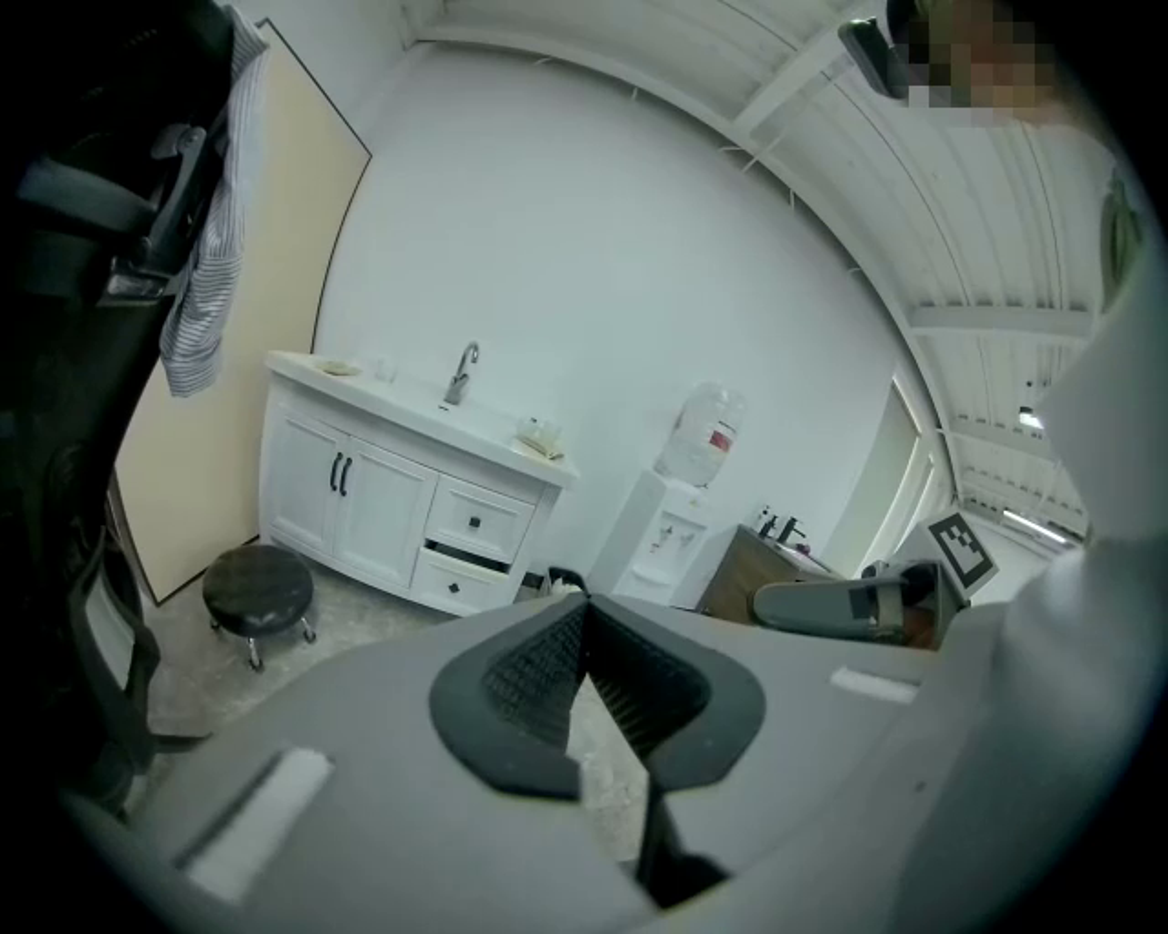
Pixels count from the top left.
Input: Quick check: width of the drawer @ x=477, y=520? In inches, please. Format: JSON
Output: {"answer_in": 10.8}
